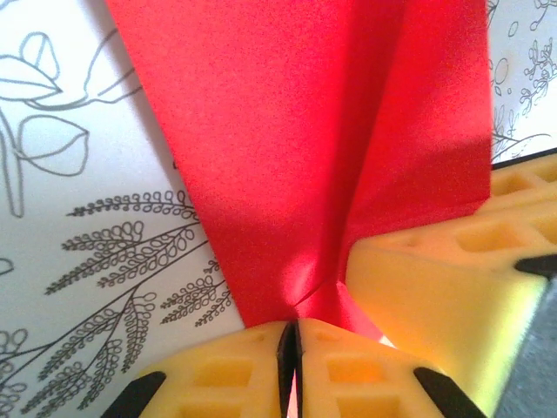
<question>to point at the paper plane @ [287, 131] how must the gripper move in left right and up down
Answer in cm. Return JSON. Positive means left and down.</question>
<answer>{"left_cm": 0.1, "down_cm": -5.6}</answer>
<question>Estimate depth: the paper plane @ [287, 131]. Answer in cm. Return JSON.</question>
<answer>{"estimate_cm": 6.9}</answer>
